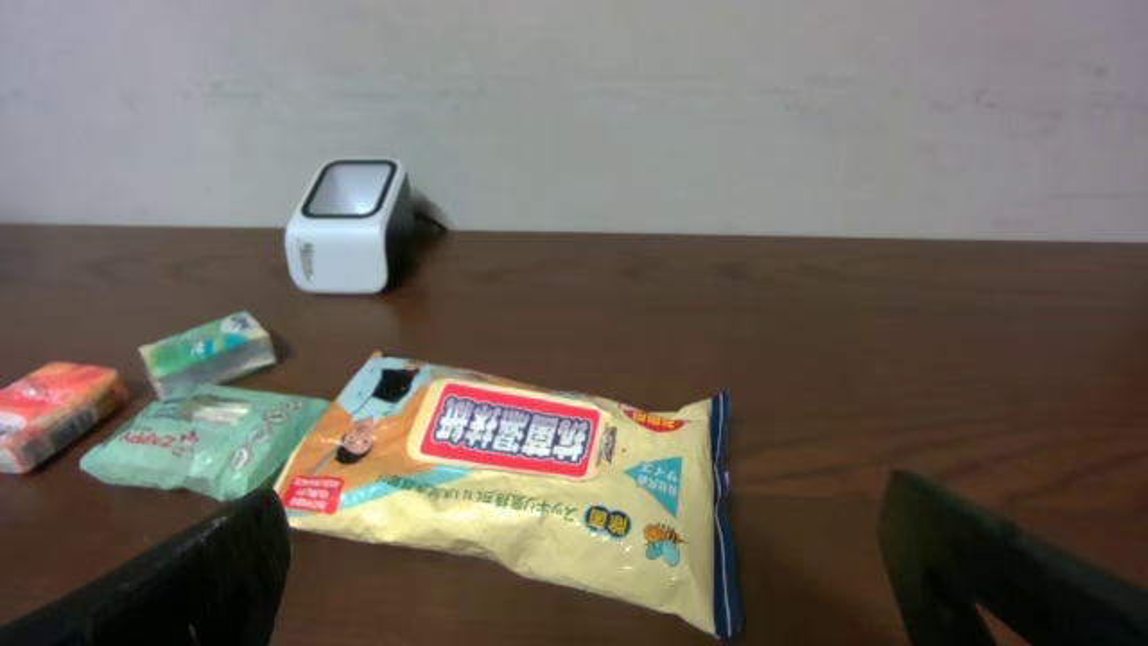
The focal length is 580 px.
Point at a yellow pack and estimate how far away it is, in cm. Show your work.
Position in the image: (456, 460)
Edges: (326, 413), (726, 516)
Span in pixels = sqrt((726 - 326)**2 + (516 - 413)**2) = 413 px
Actual span ~ 19.9 cm
Distance = focal length * actual span / span in pixels = 580 * 19.9 / 413 = 27.9 cm
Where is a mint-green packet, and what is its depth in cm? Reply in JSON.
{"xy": [212, 438], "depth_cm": 30.5}
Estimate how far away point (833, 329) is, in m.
0.433
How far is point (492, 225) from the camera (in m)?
0.608
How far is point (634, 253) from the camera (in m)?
0.552
